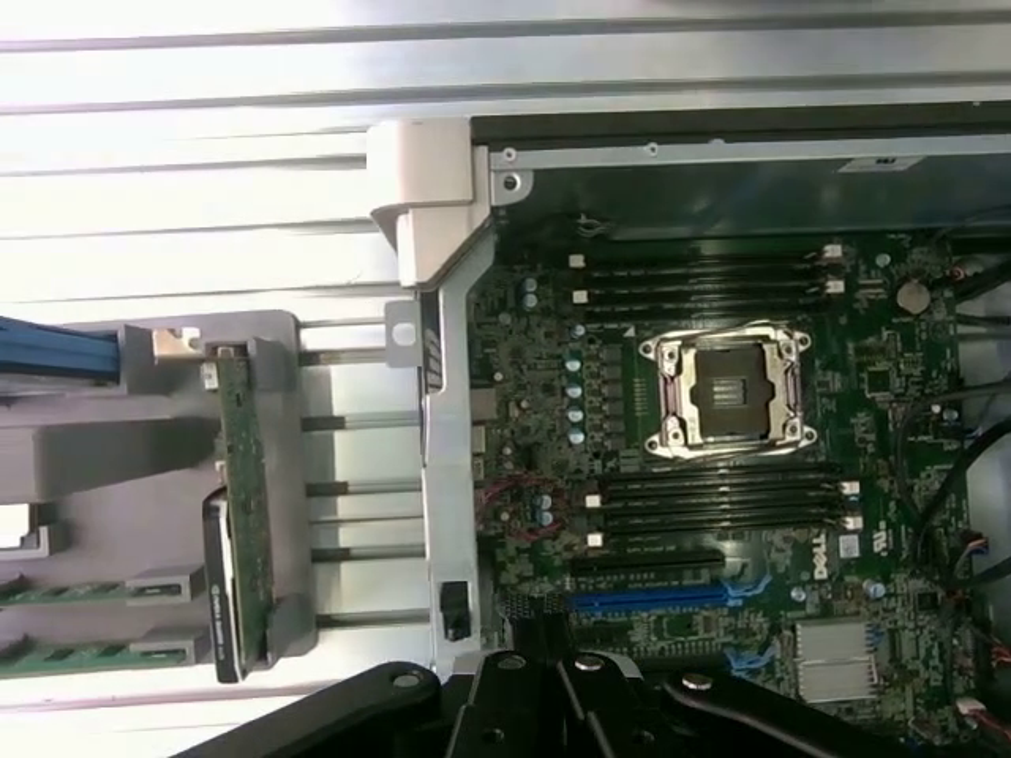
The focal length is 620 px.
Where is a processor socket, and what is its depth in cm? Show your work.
Location: (729, 379)
Endpoints: (660, 394), (800, 386)
Size in pixels = sqrt((800 - 660)^2 + (394 - 386)^2) = 140 px
Physical size ≈ 8.3 cm
Distance from the camera = focal length * physical size / size in pixels = 620 * 8.3 / 140 = 36.8 cm
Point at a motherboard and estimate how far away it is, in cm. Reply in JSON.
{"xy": [689, 406], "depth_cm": 35.6}
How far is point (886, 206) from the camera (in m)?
0.322
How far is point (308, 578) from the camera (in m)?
0.373
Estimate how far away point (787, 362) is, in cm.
36.3
